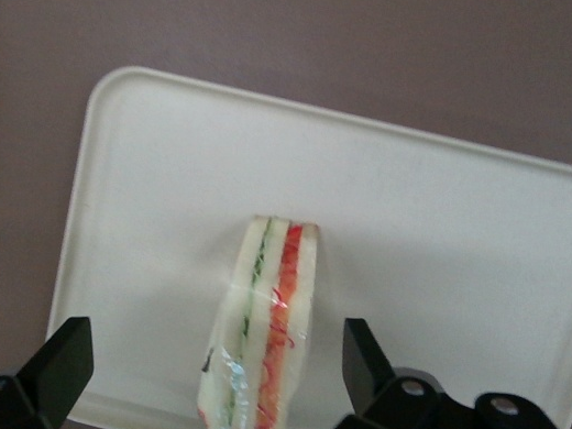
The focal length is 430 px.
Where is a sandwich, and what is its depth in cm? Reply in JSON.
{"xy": [267, 329], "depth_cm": 23.5}
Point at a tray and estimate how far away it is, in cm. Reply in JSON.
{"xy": [425, 204], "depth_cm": 29.3}
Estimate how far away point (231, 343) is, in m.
0.24
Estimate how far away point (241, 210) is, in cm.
30.2
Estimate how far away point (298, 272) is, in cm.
25.4
